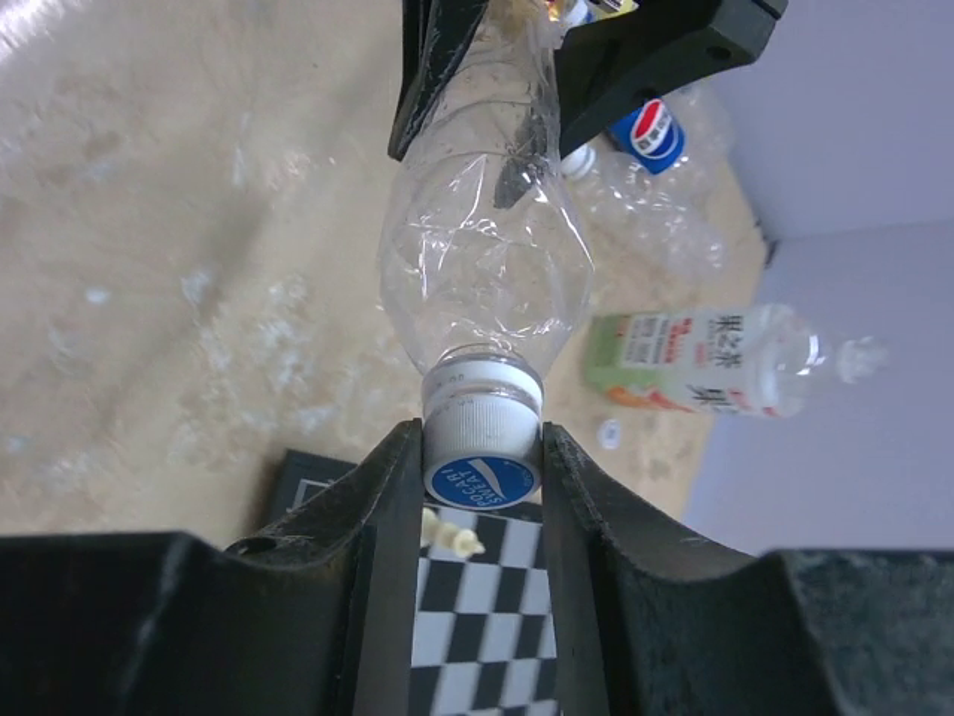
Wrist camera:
<question>After a horizontal mirror of the image, is the cap located at (482, 399) found to the left or right of the labelled bottle located at (650, 220)?
(A) right (B) left</question>
<answer>A</answer>
<question>Going left to right through the image, is the cap located at (482, 399) the first of the labelled bottle located at (650, 220) and the cap located at (482, 399) you would count?
(A) yes (B) no</question>
<answer>A</answer>
